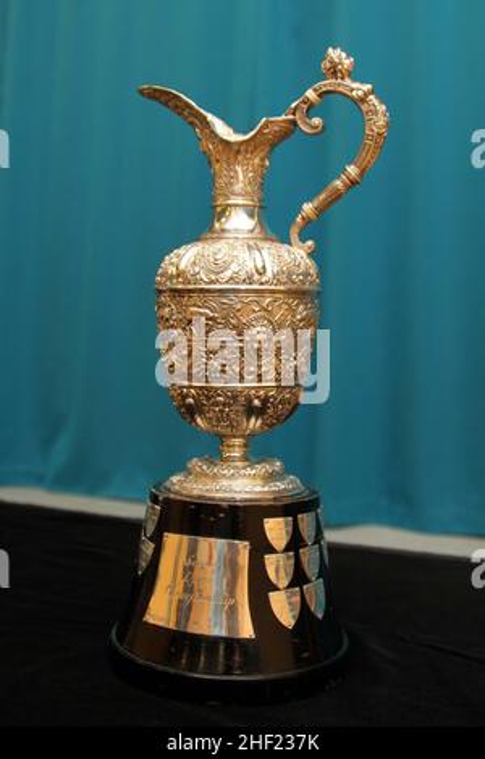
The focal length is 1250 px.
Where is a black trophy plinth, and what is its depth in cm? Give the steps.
Position in the image: (230, 595)
Opposite edges: (128, 608), (328, 582)
Apparent span = √((328 - 128)² + (608 - 582)²) = 202 px
Real span ≈ 17.3 cm
Depth = focal length · real span / apparent span = 1250 · 17.3 / 202 = 107.1 cm
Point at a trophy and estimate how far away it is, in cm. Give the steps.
Position in the image: (238, 504)
Opposite edges: (219, 679), (330, 49)
Apparent span = √((330 - 219)² + (679 - 49)²) = 640 px
Real span ≈ 55.3 cm
Depth = focal length · real span / apparent span = 1250 · 55.3 / 640 = 108.0 cm
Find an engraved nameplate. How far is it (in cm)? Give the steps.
Position in the image: (202, 587)
Opposite edges: (168, 533), (233, 637)
Apparent span = √((233 - 168)² + (637 - 533)²) = 123 px
Real span ≈ 10.4 cm
Depth = focal length · real span / apparent span = 1250 · 10.4 / 123 = 105.7 cm
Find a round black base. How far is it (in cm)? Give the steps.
Position in the image: (225, 683)
Opposite edges: (117, 674), (338, 682)
Apparent span = √((338 - 117)² + (682 - 674)²) = 221 px
Real span ≈ 18.7 cm
Depth = focal length · real span / apparent span = 1250 · 18.7 / 221 = 105.8 cm
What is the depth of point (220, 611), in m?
1.062
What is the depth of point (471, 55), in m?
1.444
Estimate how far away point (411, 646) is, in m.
1.186
